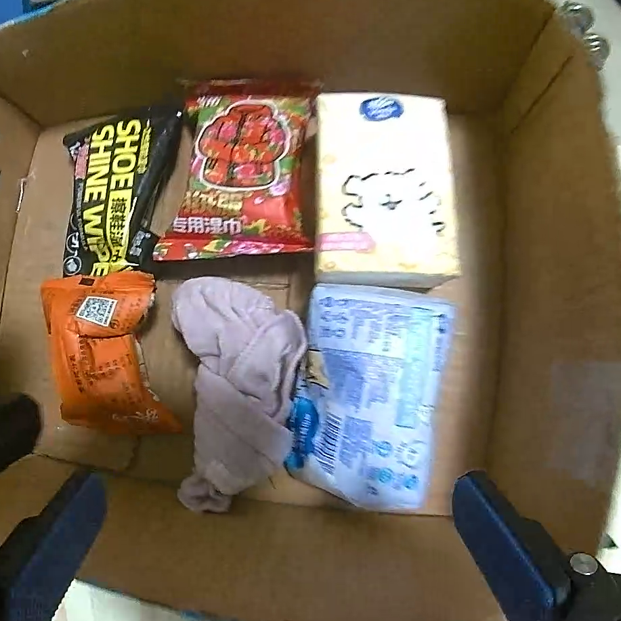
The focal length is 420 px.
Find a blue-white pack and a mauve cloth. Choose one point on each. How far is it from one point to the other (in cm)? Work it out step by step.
Blue-white pack: pixel (370, 395), depth ~ 17.6 cm
Mauve cloth: pixel (241, 375), depth ~ 18.8 cm
Gap in the image plane ~ 5.7 cm
Depth gap = 18.8 - 17.6 = 1.2 cm
Total distance = sqrt(gap in the image plane**2 + depth gap**2) = sqrt(5.7**2 + 1.2**2) = 5.8 cm
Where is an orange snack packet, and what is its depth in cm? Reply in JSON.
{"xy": [105, 355], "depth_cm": 19.2}
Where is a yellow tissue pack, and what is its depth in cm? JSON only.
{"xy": [383, 185], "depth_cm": 17.2}
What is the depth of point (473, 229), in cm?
21.7
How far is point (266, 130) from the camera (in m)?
0.19
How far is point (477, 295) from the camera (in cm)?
21.8
